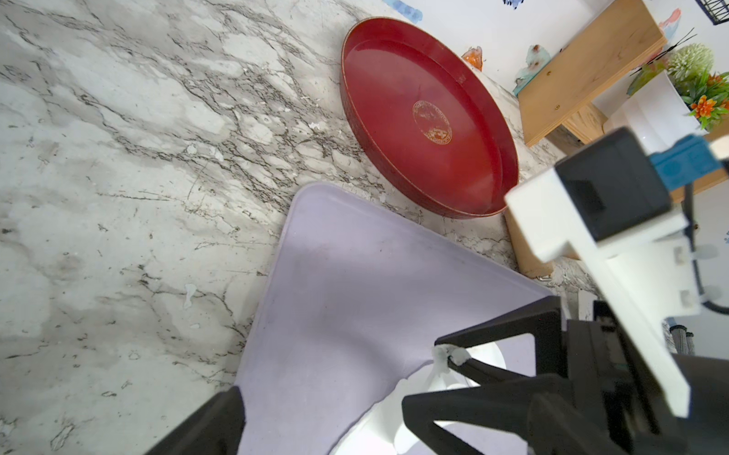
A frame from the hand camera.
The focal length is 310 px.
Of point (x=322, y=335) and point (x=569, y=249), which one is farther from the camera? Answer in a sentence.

Between point (x=569, y=249) and point (x=322, y=335), the one lying at greater depth is point (x=322, y=335).

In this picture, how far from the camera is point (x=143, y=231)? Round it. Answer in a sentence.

The range from the camera to point (x=143, y=231) is 9 inches.

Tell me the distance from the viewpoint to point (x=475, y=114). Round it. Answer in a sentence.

From where the picture was taken, point (x=475, y=114) is about 20 inches away.

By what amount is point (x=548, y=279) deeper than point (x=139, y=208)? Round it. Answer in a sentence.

The distance from the camera to point (x=548, y=279) exceeds that to point (x=139, y=208) by 8 inches.

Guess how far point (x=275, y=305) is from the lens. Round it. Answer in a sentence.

From the viewpoint of this photo, point (x=275, y=305) is 9 inches away.

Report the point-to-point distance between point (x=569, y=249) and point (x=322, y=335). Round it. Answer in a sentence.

Point (x=569, y=249) and point (x=322, y=335) sit about 8 inches from each other.

